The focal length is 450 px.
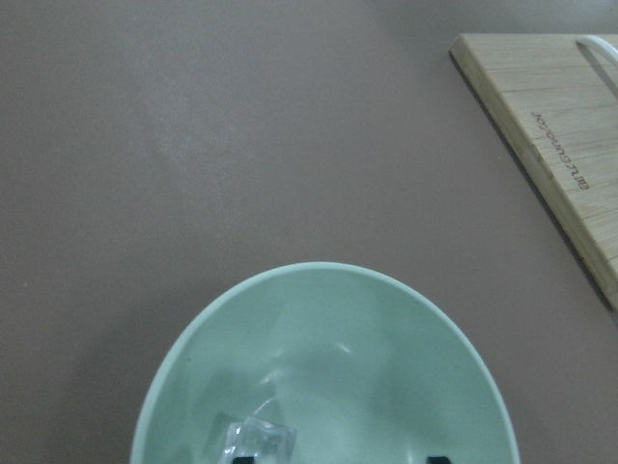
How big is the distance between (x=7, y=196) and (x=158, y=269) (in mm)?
74

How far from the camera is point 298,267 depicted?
0.563 ft

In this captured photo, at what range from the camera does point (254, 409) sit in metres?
0.19

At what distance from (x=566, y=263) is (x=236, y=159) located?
0.23 meters

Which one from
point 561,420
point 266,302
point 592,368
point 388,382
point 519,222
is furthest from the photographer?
point 519,222

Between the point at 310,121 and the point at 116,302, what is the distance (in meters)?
0.16

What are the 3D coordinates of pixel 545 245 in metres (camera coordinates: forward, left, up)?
(0.304, -0.160, -0.007)

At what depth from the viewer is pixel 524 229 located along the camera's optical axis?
30.5 centimetres

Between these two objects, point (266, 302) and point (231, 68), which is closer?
point (266, 302)

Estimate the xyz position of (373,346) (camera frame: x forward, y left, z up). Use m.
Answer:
(0.203, -0.029, -0.051)

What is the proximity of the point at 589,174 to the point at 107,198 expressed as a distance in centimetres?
32.6

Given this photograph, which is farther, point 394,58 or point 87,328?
point 394,58

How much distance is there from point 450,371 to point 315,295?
6.7 centimetres

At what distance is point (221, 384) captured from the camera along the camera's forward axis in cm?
18.7

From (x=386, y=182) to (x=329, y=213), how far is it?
5.0cm

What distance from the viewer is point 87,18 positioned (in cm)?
26.3

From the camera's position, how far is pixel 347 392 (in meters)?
0.20

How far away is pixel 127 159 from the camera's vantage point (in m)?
0.23

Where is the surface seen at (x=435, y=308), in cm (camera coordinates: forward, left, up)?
(18.7, -5.2, -3.1)

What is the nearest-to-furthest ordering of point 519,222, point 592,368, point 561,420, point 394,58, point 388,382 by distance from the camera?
point 388,382 → point 561,420 → point 592,368 → point 519,222 → point 394,58

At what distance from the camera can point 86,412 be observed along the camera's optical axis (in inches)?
6.87

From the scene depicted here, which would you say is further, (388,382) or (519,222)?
(519,222)

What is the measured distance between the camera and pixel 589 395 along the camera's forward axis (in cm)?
25.8
